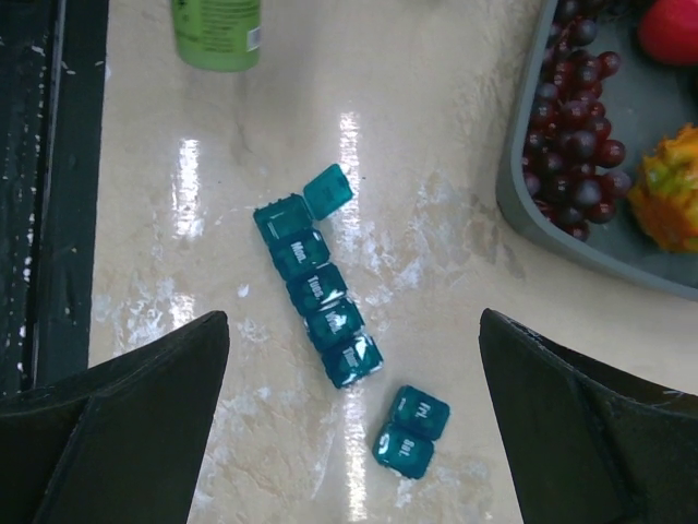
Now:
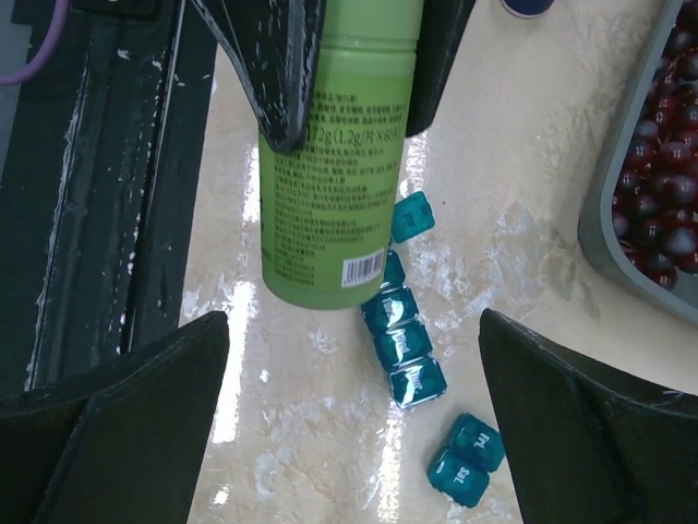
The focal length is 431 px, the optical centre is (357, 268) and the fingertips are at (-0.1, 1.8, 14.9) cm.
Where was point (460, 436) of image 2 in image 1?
[402, 408]
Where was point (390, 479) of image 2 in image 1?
[336, 464]
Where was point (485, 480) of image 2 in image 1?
[430, 449]
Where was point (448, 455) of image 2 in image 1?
[392, 430]
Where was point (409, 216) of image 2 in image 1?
[327, 191]
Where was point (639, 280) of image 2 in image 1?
[554, 233]
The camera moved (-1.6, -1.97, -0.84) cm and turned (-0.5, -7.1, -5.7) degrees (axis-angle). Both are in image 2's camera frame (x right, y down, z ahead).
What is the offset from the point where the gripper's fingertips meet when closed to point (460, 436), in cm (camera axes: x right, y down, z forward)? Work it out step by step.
In image 1: (402, 408)
Lens distortion: small
Corrected for the turn = (402, 408) rotated by (0.5, 7.1, 5.7) degrees = (442, 413)
Parallax in y = 413 - 436 = -23 px
Pixels from centre = 413 - 268 = 145 px
Depth = (focal length * move down - pixels from centre * move ahead) / parallax = (431 * (-1.97) - 145 * (-0.84)) / (-23) = (-849.07 - (-121.8)) / (-23) = -727.27 / (-23) = 31.6 cm
Right of the camera = (x - centre x) * depth / focal length = (460 - 357) * 31.6 / 431 = 7.6 cm
Down from the camera = (y - centre y) * depth / focal length = (436 - 268) * 31.6 / 431 = 12.3 cm
Offset = (right, down, depth) - fingertips = (7.6, 12.3, 31.6) - (-0.1, 1.8, 14.9) = (7.7, 10.5, 16.7) cm
Would closing now pinch that exact spot? no
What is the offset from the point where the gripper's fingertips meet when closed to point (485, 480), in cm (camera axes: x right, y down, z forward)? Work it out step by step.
In image 1: (430, 449)
Lens distortion: small, but there's too little parallax to triangulate reliably
Estimated depth: about 30.7 cm
Right of the camera: about 9.3 cm
Down from the camera: about 15.3 cm
Offset = (right, down, depth) - fingertips = (9.3, 15.3, 30.7) - (-0.1, 1.8, 14.9) = (9.4, 13.5, 15.8) cm
Would closing now pinch that exact spot? no
